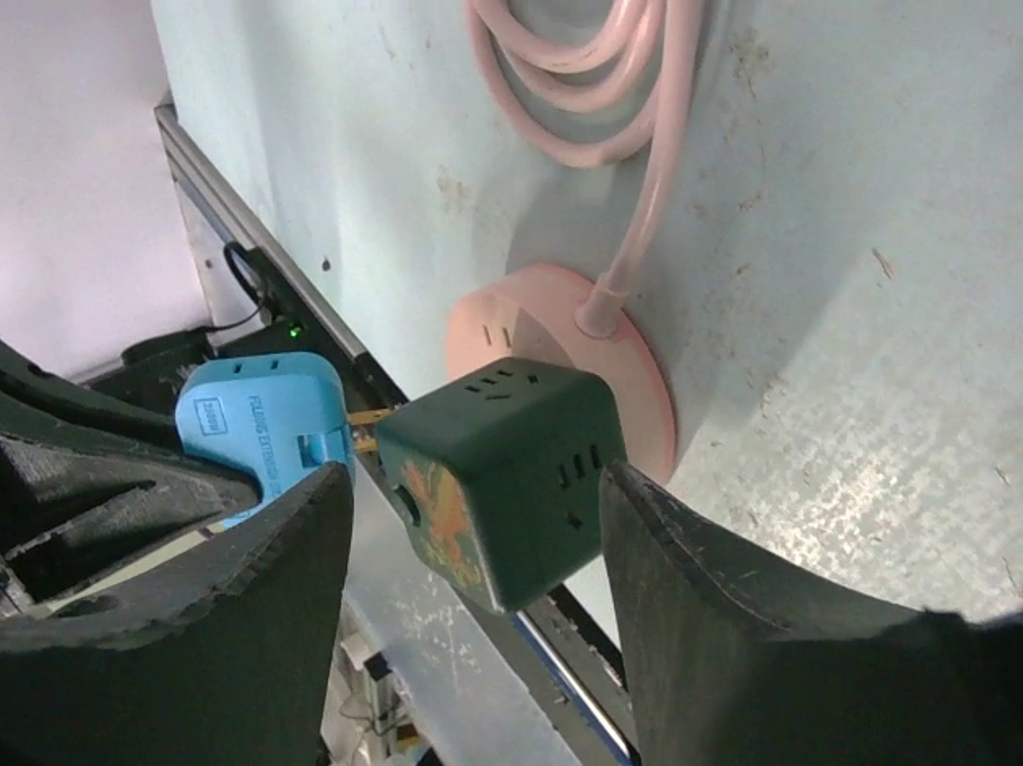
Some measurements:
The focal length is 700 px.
Not the pixel distance, the real one: how far is the round pink plastic power socket located at (512, 320) from the dark green box-shaped adapter located at (502, 445)? A rough figure will do. Don't use digits.

Six centimetres

For my lab report, what is the width of the dark green box-shaped adapter? A rough figure will do. Don't use digits.

Seven centimetres

From the camera, how far is the dark green box-shaped adapter? A rough figure will do. Don't use digits.

Nineteen centimetres

